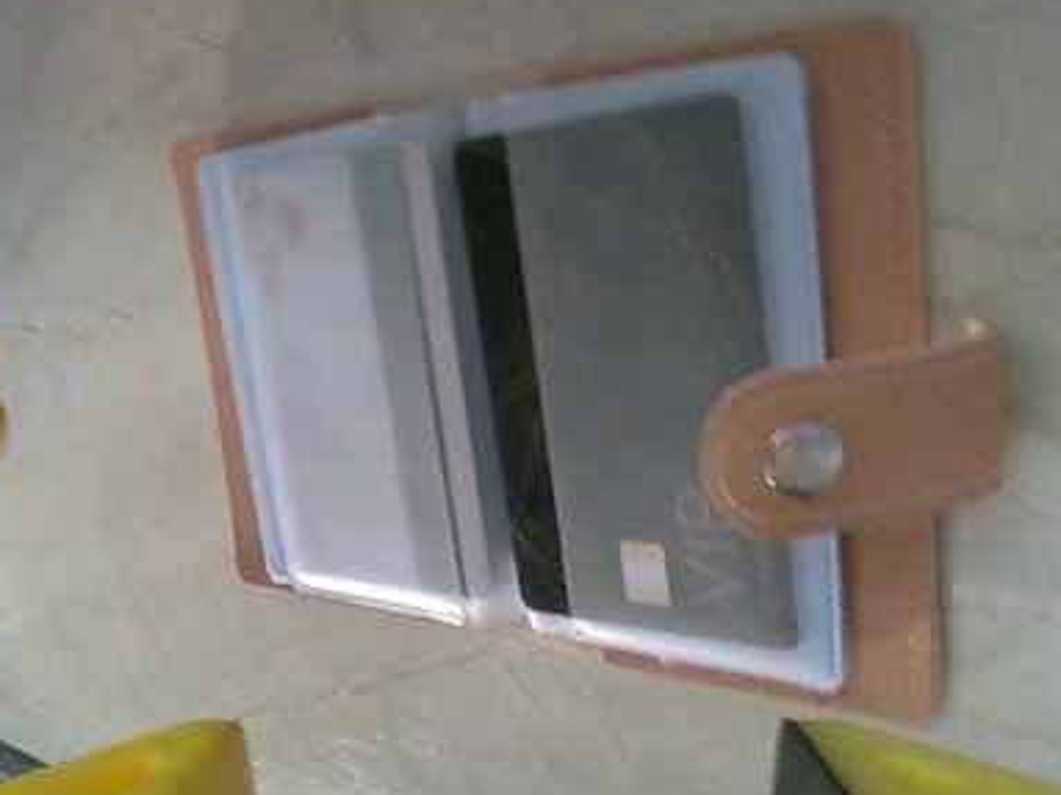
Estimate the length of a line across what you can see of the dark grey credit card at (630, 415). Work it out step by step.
Real size ≈ 8.4 cm
Opposite edges: (596, 121), (655, 630)
Size in pixels = √((655 - 596)² + (630 - 121)²) = 512 px
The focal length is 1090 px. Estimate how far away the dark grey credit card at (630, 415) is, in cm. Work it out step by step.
Distance = focal length × real size / size in pixels = 1090 × 8.4 / 512 = 17.9 cm
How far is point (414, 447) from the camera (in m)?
0.21
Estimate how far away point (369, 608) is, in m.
0.24
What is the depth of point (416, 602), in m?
0.22
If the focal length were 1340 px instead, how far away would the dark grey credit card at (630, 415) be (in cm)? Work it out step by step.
Distance = focal length × real size / size in pixels = 1340 × 8.4 / 512 = 22.0 cm
